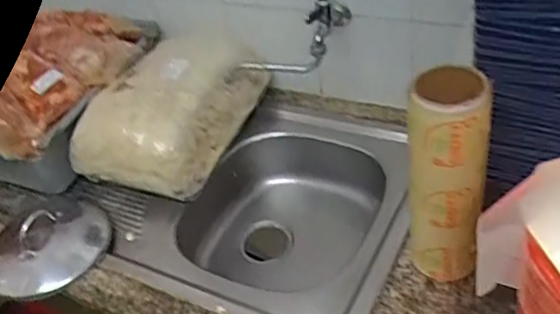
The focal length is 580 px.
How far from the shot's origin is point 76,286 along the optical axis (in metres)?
0.922

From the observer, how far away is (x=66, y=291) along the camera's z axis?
923 millimetres

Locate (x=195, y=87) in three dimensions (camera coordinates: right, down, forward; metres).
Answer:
(-0.148, -0.122, 1.010)

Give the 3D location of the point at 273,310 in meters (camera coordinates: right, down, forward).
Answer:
(-0.009, 0.222, 0.837)

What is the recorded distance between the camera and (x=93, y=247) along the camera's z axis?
101.1 cm

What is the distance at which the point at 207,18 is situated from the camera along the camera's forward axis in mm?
1084

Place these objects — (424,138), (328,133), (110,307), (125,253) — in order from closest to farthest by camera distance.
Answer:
1. (424,138)
2. (110,307)
3. (125,253)
4. (328,133)

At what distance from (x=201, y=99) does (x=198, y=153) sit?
97mm

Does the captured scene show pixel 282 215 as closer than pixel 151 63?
No

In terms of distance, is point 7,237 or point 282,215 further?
point 282,215

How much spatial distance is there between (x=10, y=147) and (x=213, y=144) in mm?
364

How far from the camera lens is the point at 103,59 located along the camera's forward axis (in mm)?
1091

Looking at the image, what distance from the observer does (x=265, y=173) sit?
3.727ft

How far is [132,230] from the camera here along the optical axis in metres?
0.993

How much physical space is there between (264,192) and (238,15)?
349 millimetres

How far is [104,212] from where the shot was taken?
103.0 cm

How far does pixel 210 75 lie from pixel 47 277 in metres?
0.432

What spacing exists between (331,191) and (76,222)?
18.83 inches

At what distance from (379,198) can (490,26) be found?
1.832 ft

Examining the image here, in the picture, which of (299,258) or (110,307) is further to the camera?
(299,258)

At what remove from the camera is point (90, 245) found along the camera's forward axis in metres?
1.014

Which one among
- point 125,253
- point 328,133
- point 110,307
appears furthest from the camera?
point 328,133

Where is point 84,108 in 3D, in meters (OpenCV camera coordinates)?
(-0.350, -0.087, 1.033)
